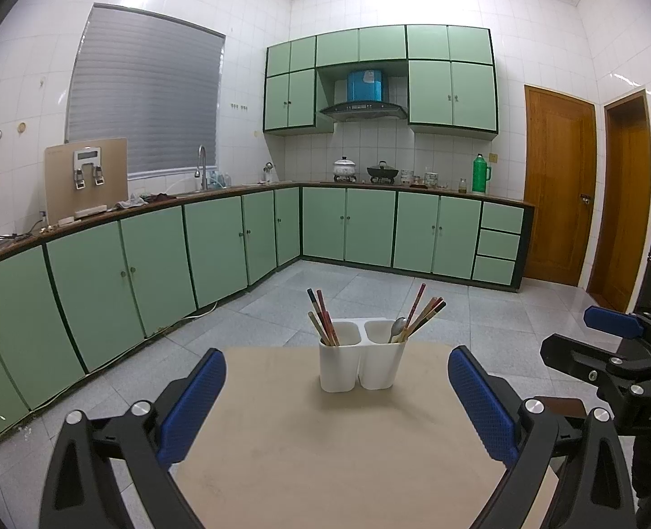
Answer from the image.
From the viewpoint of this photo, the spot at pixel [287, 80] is 2.40 m away.
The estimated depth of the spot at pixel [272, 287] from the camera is 2.16 m.
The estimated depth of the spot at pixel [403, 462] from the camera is 0.32 m.
